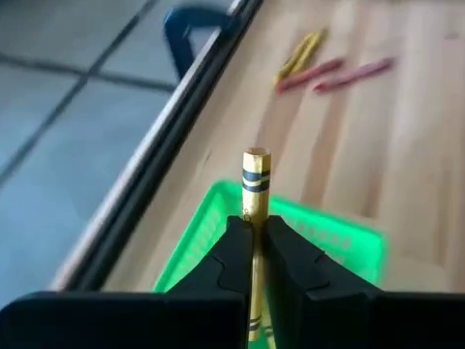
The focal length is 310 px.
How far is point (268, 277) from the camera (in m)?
0.085
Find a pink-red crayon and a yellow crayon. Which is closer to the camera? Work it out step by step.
Pink-red crayon: at (374, 68), depth: about 32.2 cm
Yellow crayon: at (258, 158), depth: about 9.3 cm
Comparison: 9.3 < 32.2
Answer: yellow crayon
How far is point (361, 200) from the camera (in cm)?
25.1
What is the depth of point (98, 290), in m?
0.240
